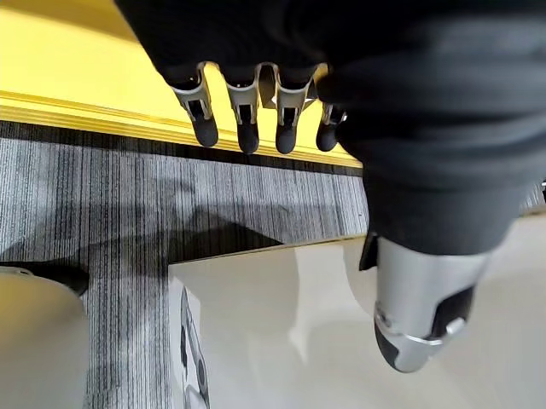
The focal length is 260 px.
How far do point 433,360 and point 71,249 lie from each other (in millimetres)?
612

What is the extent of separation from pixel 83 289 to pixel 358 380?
528 mm

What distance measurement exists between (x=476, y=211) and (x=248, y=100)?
0.370 ft

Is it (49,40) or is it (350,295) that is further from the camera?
(49,40)

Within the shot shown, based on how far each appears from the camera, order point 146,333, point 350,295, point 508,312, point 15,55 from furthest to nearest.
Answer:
point 146,333
point 15,55
point 350,295
point 508,312

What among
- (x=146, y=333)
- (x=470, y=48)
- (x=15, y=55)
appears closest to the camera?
(x=470, y=48)

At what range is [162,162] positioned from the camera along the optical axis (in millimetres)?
608

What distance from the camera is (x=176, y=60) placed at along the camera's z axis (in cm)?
8.1

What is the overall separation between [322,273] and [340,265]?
14 mm

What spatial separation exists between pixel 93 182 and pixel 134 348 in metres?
0.345

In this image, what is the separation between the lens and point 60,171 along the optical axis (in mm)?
519

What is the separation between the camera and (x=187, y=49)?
0.250ft

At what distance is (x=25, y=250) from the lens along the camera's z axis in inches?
18.30

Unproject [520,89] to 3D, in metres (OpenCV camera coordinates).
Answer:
(0.044, -0.022, 0.047)

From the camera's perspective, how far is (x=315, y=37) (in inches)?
2.30

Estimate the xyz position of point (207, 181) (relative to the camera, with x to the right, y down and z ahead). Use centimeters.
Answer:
(-18.2, -7.6, 64.5)

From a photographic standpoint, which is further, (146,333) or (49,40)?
(146,333)

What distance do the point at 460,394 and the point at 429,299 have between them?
41 mm

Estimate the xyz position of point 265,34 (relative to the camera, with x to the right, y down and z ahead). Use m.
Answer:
(-0.004, -0.045, 0.066)

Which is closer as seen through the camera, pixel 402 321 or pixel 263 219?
pixel 402 321

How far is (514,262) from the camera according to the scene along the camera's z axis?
0.088 metres

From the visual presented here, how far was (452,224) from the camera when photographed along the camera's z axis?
0.065 m

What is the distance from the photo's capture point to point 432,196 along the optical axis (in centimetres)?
6.1
